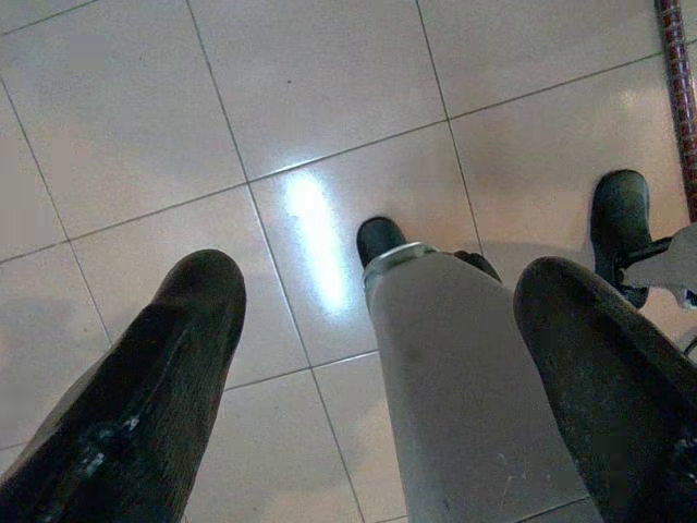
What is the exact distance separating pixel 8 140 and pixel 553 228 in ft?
2.570

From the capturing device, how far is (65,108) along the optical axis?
0.608 metres

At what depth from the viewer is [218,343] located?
8.5 cm

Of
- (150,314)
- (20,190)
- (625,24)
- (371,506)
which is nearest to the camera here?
(150,314)

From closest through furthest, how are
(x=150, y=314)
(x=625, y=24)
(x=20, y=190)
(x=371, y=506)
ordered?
(x=150, y=314), (x=625, y=24), (x=20, y=190), (x=371, y=506)

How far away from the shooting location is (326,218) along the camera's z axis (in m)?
0.630

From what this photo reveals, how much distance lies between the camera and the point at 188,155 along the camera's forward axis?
2.024ft

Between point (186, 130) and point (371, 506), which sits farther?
point (371, 506)

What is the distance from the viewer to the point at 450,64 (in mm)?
574

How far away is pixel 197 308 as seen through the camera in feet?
0.250

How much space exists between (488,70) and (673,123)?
0.825 feet

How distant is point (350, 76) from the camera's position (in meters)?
0.584

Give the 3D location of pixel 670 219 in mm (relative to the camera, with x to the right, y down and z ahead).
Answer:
(426, -60, 582)

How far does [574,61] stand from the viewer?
0.562m

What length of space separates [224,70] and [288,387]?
47.1cm

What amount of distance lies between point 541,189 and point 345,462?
51.7 centimetres

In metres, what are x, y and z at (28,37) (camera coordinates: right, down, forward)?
(-0.443, -0.311, 0.596)

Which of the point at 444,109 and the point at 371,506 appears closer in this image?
the point at 444,109

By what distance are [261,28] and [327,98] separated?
0.124 m

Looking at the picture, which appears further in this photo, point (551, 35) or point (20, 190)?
point (20, 190)

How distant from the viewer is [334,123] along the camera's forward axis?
59.9 cm

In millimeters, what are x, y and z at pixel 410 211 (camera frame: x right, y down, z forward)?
(81, -73, 618)

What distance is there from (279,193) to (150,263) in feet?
0.728
